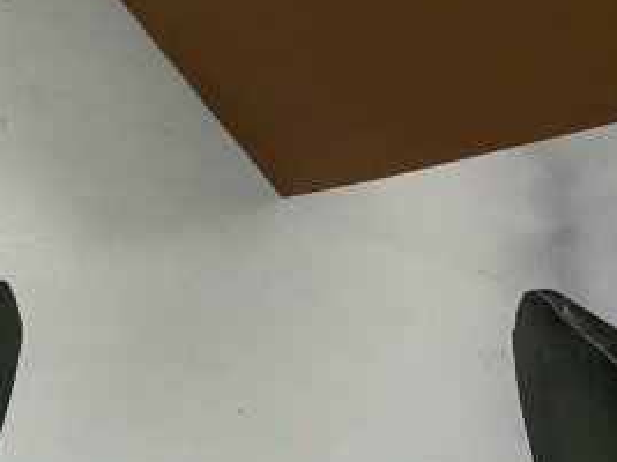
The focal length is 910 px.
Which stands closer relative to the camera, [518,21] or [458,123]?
[518,21]

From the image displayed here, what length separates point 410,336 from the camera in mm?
524

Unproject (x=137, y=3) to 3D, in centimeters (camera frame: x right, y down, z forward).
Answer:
(-8.0, -10.7, 42.3)

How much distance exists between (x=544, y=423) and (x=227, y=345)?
0.32 m

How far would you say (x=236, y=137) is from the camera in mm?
458

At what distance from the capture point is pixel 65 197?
39.7cm

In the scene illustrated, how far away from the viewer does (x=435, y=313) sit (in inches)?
21.23

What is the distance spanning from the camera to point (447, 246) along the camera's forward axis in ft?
1.81

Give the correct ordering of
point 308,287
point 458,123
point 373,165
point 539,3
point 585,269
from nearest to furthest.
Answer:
1. point 539,3
2. point 458,123
3. point 373,165
4. point 308,287
5. point 585,269

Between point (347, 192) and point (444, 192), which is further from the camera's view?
point (444, 192)

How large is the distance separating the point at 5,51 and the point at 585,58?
239 mm

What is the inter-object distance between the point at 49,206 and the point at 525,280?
1.083 ft

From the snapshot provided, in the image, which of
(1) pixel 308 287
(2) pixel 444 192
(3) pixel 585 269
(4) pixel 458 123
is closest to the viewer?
(4) pixel 458 123

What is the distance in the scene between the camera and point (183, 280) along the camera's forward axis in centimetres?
43.1

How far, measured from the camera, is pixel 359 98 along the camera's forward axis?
39.2 cm

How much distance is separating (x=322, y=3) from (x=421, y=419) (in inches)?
10.20

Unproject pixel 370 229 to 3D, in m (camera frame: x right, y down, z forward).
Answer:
(0.035, -0.001, 0.513)

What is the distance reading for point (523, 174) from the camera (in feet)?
2.00

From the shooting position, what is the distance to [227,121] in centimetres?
45.2

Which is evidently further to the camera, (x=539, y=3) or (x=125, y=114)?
(x=125, y=114)

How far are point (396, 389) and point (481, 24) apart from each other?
24.3cm

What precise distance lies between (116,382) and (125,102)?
0.13m

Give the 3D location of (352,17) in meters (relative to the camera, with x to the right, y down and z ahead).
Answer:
(0.018, -0.086, 0.362)
